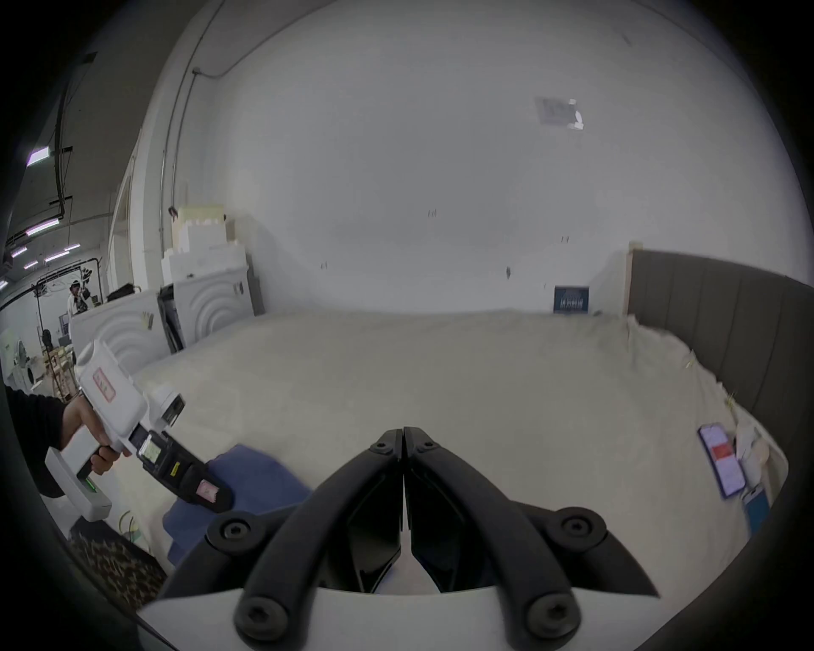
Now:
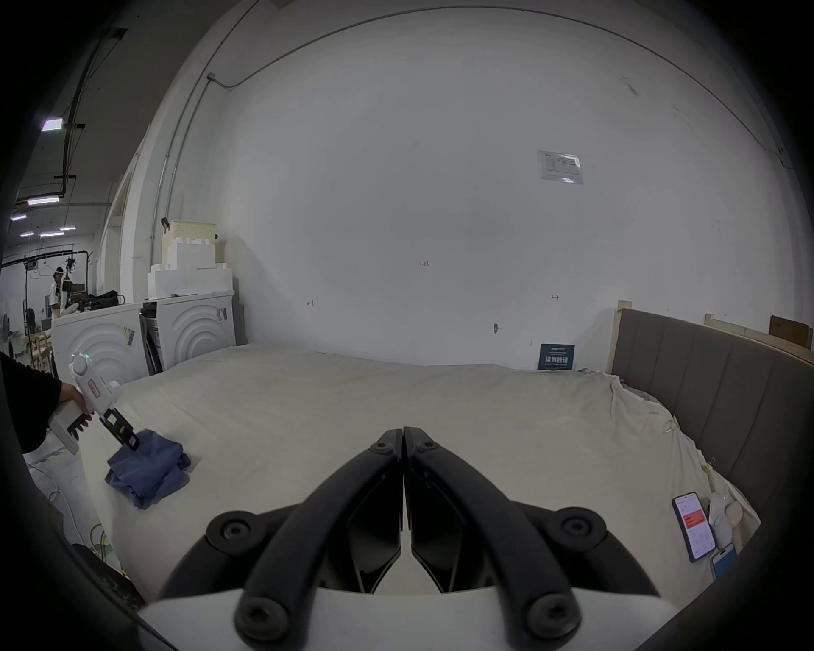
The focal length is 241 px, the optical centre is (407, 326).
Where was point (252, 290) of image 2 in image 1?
[265, 262]
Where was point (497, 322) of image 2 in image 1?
[509, 268]
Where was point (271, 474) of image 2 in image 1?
[291, 411]
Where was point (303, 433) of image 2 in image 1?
[323, 375]
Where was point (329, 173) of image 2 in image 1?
[330, 140]
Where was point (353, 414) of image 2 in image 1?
[371, 355]
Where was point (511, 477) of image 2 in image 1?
[530, 400]
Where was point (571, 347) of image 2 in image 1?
[586, 290]
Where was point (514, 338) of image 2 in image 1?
[527, 281]
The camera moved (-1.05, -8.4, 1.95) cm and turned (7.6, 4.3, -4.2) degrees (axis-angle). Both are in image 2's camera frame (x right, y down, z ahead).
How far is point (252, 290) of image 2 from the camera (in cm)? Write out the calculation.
Same point in image 1: (265, 262)
Lens distortion: too large to triangulate
Depth by eye ~ 139.8 cm
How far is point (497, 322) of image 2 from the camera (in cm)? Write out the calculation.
Same point in image 1: (509, 268)
Lens distortion: too large to triangulate
Depth by eye ~ 103.5 cm
